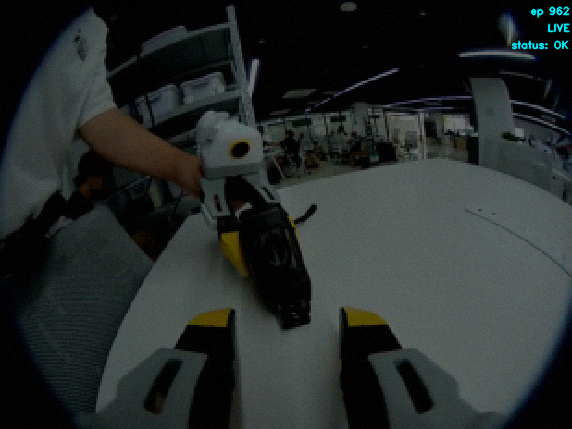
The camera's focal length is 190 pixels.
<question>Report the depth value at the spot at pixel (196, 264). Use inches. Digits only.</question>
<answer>10.3</answer>
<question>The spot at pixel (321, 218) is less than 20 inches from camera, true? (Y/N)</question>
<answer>Y</answer>
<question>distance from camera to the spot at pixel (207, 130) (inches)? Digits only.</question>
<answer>7.6</answer>
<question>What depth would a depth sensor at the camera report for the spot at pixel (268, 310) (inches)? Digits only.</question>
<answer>6.3</answer>
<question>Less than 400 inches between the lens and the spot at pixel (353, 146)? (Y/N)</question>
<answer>Y</answer>
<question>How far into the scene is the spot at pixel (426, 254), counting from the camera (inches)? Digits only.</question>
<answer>6.9</answer>
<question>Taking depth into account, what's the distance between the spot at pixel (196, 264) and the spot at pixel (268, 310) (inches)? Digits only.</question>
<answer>6.3</answer>
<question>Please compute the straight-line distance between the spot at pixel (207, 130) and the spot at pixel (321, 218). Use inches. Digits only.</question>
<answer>9.0</answer>
